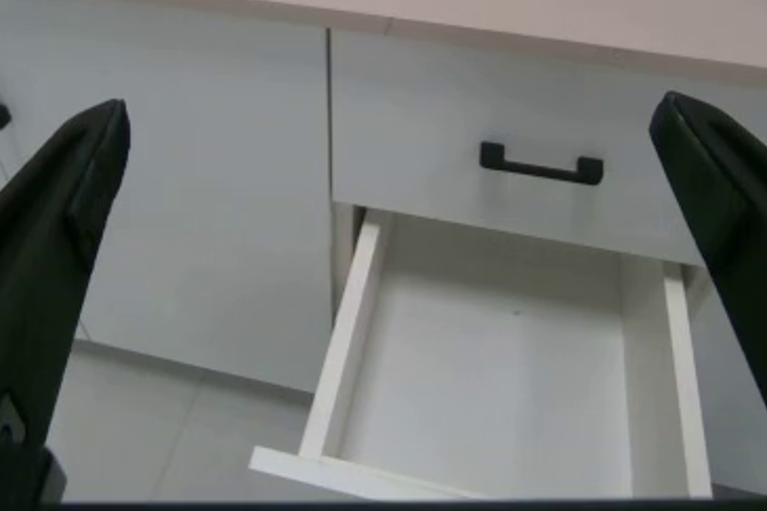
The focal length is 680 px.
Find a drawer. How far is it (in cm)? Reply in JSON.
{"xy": [509, 392], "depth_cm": 73.7}
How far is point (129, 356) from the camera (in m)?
1.104
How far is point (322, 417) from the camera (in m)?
0.580
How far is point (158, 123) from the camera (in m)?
0.658
